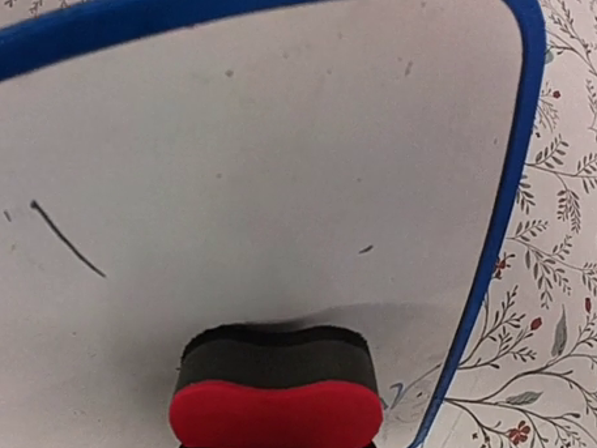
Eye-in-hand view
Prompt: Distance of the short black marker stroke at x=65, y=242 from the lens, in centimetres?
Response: 6.0 centimetres.

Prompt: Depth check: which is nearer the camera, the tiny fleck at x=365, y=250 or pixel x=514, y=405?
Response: The tiny fleck at x=365, y=250.

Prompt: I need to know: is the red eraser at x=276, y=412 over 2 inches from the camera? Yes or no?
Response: Yes.

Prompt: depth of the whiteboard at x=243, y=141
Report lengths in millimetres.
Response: 60 millimetres.

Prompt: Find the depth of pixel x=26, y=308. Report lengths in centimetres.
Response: 6.4 centimetres.

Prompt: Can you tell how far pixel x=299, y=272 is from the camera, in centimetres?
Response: 8.0 centimetres.

